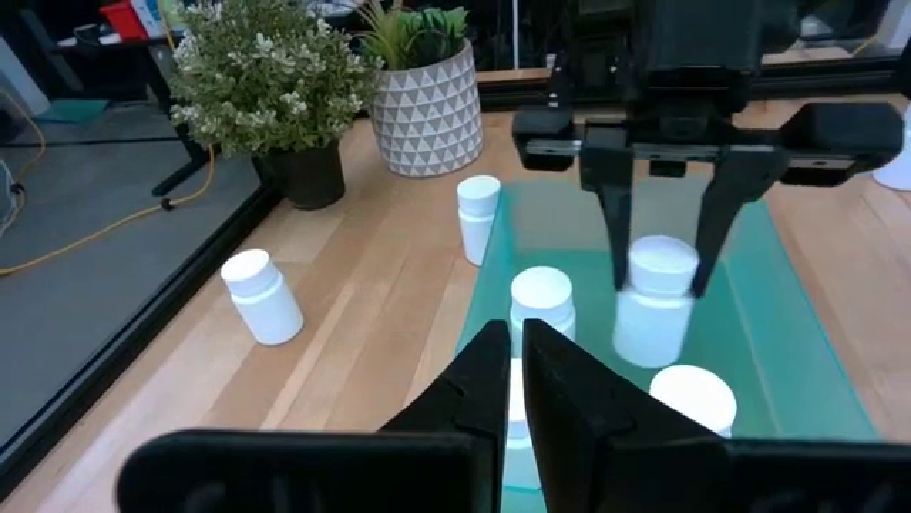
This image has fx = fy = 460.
Query: After a quarter turn clockwise of the image, which of the plant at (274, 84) or the white bottle at (251, 275) lies closer to the right edge?
Result: The plant.
Query: If this photo were rotated 180 degrees, which would then sit nearer the top edge, the white bottle at (251, 275) or the plant?
Result: The white bottle.
Query: If you faced the camera, which of your ears, left or right, would be farther from the plant?
Result: Left.
Query: The plant would vanish from the frame earliest under a pan in which direction, right or left?
Result: Right.
